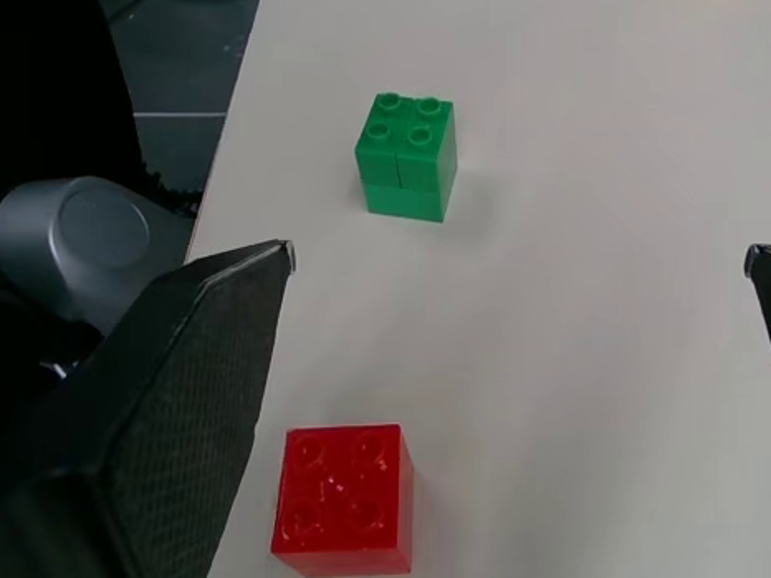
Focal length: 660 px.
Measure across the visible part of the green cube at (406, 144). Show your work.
True span ~ 4.7 cm
Opposite edges: (399, 216), (412, 98)
Apparent span = sqrt((412 - 399)**2 + (216 - 98)**2) = 119 px
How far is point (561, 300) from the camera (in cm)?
23.8
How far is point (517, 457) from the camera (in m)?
0.202
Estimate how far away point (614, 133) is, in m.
0.292
